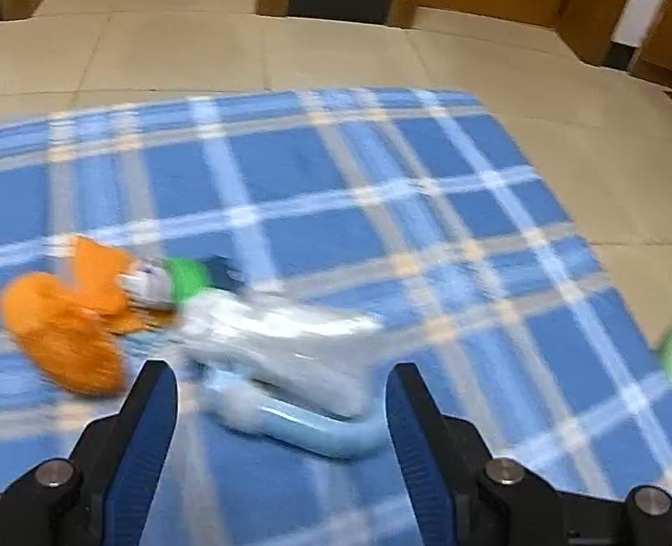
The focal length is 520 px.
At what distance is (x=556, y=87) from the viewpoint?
5.304 ft

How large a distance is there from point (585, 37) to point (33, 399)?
7.498 ft

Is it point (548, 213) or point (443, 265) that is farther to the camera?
point (548, 213)

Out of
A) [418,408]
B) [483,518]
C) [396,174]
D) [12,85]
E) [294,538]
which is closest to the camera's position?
[483,518]

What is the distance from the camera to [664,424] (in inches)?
8.28

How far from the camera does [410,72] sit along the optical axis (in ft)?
4.782

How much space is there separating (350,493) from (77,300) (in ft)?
0.408

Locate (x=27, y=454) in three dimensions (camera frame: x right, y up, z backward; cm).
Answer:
(-11.0, -6.8, -15.5)

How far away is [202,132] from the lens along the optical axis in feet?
0.904

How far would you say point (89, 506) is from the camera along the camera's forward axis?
69 mm

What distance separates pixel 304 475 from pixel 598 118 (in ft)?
5.795

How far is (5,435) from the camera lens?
0.156 metres

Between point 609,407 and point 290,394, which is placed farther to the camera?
point 609,407

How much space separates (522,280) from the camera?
251mm

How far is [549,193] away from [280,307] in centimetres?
20.4

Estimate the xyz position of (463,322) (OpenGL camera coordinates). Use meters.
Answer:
(0.058, -0.023, -0.228)

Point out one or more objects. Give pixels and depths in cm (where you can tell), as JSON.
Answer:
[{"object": "clear plastic bag", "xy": [286, 350]}, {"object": "blue plaid tabletop", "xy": [378, 208], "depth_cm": 26.3}, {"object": "orange wrapper", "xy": [69, 325], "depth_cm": 16.6}]

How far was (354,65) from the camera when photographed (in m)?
1.428
